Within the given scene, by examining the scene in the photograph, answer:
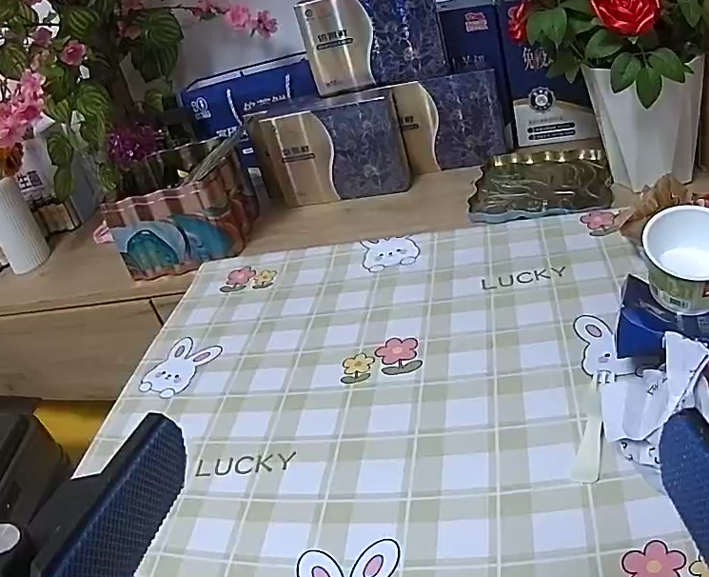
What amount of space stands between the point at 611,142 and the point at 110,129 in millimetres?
895

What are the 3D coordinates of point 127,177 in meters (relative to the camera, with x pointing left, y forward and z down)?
(0.404, 0.966, -0.188)

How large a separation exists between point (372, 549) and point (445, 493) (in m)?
0.069

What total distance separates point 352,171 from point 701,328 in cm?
64.5

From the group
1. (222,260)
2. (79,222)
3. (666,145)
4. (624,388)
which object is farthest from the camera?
(79,222)

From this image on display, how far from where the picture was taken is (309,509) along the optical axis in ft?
1.423

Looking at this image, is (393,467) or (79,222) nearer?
(393,467)

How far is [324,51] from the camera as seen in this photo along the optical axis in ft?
2.843

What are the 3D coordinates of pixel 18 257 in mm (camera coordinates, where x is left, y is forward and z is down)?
(722, 1106, -53)

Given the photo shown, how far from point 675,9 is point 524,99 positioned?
362 millimetres

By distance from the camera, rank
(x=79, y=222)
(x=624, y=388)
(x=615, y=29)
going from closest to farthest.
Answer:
(x=624, y=388)
(x=615, y=29)
(x=79, y=222)

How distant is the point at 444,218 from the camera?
0.835 meters

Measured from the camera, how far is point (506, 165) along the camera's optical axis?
92.8 centimetres

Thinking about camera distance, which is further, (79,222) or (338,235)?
(79,222)

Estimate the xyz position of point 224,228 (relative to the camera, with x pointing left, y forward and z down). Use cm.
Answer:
(19.8, 87.0, -8.9)

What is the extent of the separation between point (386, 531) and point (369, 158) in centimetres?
64.7

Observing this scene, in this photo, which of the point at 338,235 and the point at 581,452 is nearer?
the point at 581,452

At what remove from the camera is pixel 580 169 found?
2.800 feet

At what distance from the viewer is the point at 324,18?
830 mm

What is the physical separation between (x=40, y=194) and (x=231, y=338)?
33.22 inches

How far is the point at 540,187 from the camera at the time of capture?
835 millimetres

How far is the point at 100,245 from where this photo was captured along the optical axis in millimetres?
1114

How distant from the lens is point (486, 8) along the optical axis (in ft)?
2.766
